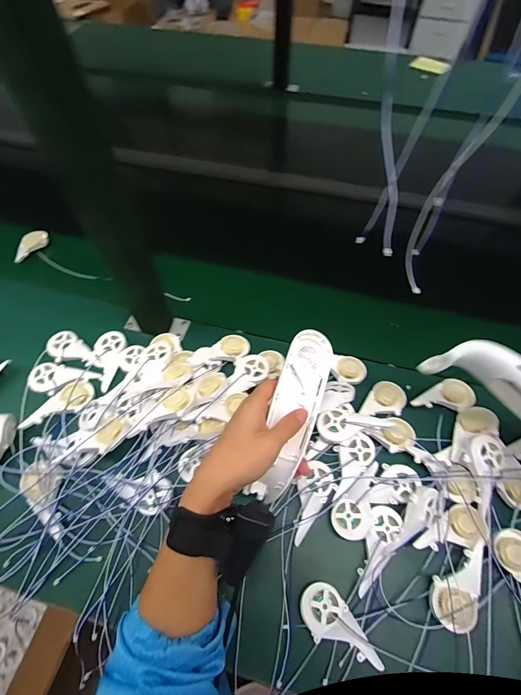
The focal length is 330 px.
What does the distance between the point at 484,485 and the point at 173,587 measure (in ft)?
1.174

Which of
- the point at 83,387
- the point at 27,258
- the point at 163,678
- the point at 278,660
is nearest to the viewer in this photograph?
the point at 163,678

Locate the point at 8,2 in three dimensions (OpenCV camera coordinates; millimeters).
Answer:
(-167, -227, 216)

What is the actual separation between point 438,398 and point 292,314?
285 millimetres

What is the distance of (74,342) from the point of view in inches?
19.97

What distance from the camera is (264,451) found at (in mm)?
306

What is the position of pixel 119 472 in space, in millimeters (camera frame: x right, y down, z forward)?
(-171, 152, 398)

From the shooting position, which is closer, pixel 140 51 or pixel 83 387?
pixel 83 387

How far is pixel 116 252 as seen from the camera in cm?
37.7

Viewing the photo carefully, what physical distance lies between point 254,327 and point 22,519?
434 mm

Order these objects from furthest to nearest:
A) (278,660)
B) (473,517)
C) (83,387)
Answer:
1. (83,387)
2. (473,517)
3. (278,660)

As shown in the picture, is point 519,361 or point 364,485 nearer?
point 519,361

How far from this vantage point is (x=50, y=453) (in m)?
0.409

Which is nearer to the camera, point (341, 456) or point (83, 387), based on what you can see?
point (341, 456)

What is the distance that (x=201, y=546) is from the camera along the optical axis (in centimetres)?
27.8

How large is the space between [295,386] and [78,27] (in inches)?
69.94

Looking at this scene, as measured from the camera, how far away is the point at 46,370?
1.570ft

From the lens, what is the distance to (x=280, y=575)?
36.3 centimetres

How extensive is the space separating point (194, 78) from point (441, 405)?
5.670ft

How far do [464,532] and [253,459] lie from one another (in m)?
0.275

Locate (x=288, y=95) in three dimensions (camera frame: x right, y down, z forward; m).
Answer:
(0.085, -0.773, 1.006)

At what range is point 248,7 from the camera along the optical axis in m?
2.024

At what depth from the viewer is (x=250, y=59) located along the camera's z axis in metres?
1.379
